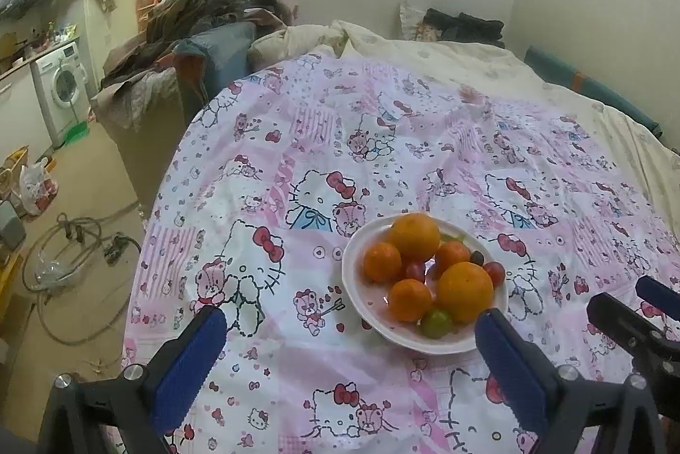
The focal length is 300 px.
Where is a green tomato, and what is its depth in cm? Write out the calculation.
Pixel: (436, 323)
Edge pixels: (424, 336), (450, 315)
Span in pixels = sqrt((450 - 424)**2 + (336 - 315)**2) = 33 px
True span ~ 3.3 cm
Distance from the camera = focal length * true span / span in pixels = 300 * 3.3 / 33 = 30.0 cm
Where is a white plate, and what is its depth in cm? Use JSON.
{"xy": [356, 274], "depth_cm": 31.8}
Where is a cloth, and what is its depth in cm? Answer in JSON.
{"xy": [329, 157], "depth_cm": 49.0}
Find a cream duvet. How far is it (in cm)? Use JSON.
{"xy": [444, 47], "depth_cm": 117.8}
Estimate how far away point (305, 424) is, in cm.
20.2
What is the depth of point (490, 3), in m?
1.249
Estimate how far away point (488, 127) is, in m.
0.585
